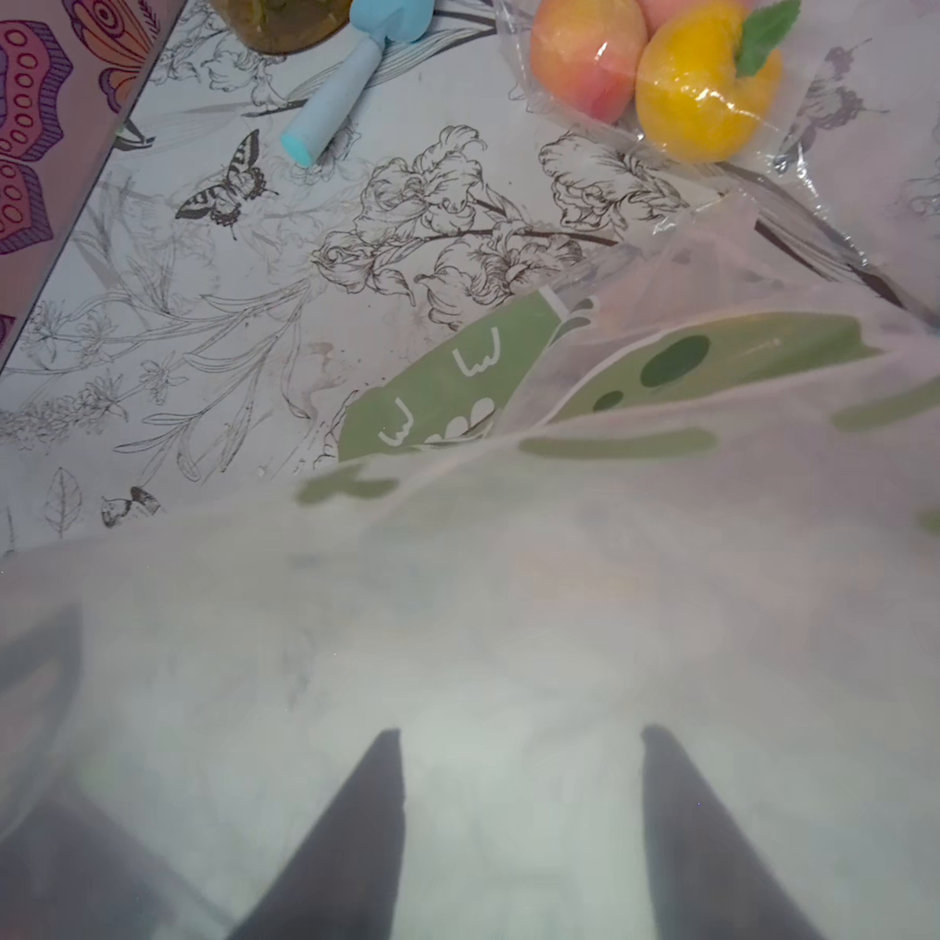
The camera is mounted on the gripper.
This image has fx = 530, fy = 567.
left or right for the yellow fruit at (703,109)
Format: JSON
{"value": "right"}
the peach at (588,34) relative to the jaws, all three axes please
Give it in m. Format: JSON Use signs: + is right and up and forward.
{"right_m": 0.034, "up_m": 0.153, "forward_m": 0.290}
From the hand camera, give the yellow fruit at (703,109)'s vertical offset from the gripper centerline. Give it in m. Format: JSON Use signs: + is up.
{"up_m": 0.118}
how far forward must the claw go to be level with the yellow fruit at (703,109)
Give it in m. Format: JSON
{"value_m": 0.259}
